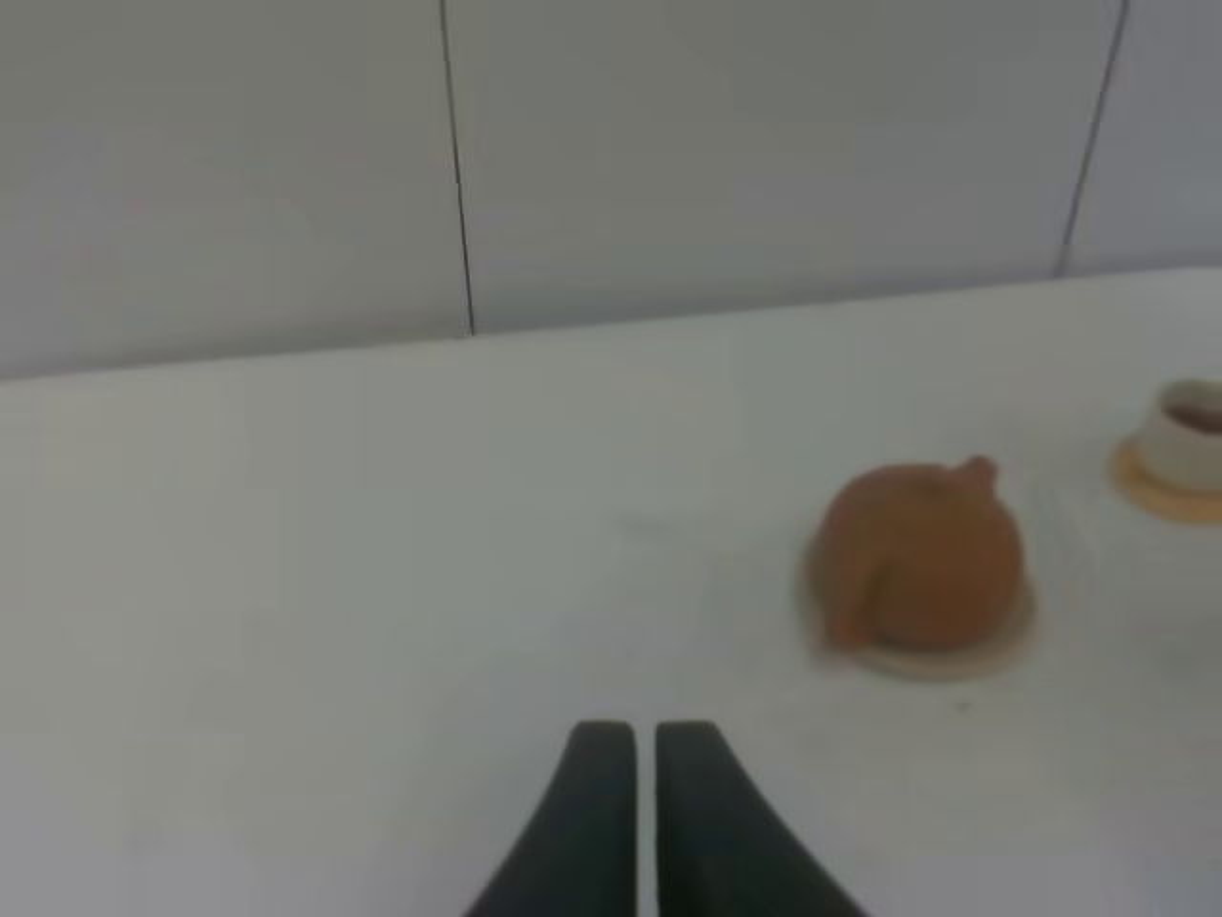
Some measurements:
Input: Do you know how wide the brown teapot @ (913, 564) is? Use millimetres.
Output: Approximately 94 millimetres.
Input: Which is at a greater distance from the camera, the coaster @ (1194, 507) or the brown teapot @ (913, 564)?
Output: The coaster.
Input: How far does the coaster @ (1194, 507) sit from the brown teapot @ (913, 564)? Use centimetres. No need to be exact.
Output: Approximately 19 centimetres.
